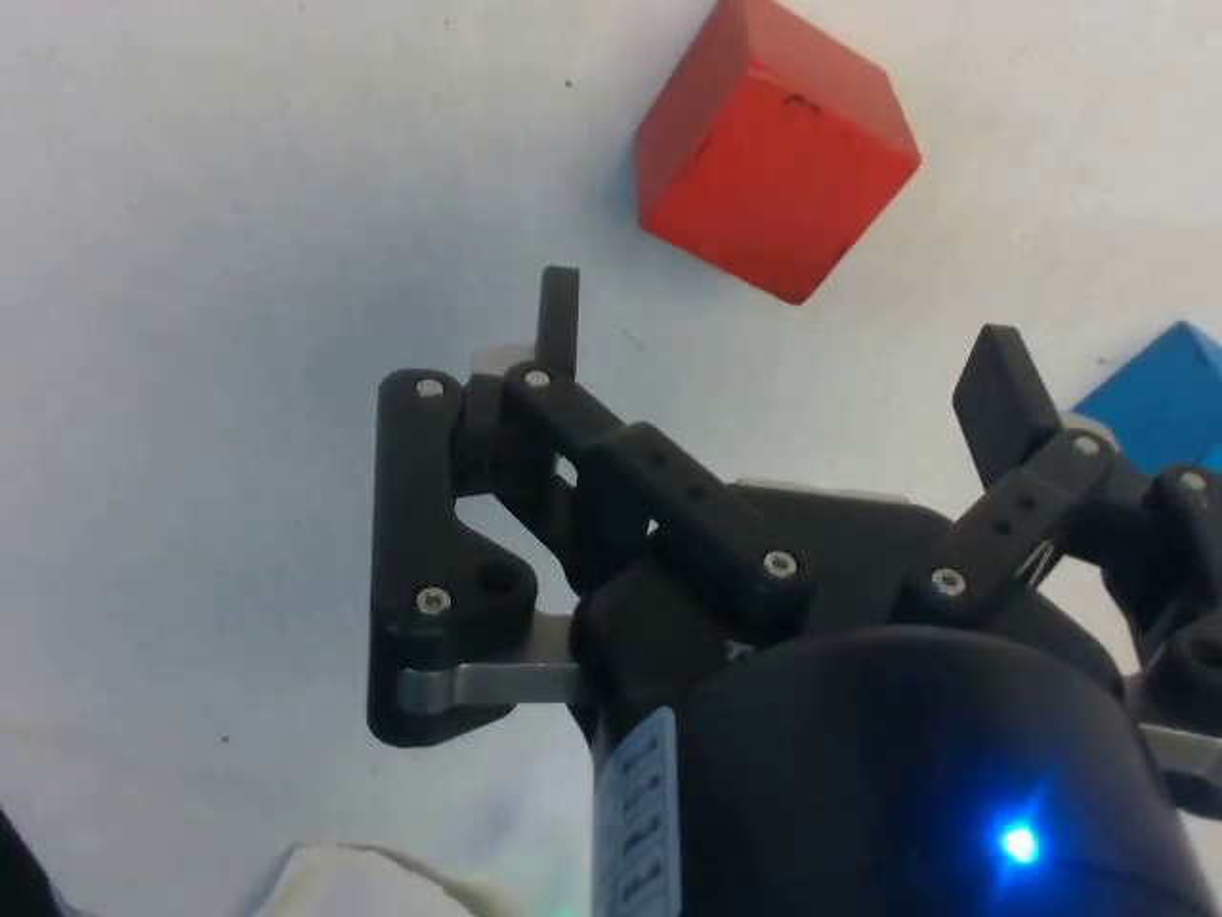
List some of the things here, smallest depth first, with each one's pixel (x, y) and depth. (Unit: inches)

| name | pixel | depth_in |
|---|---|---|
| red cube | [772, 146] | 10.6 |
| blue cube | [1163, 409] | 14.1 |

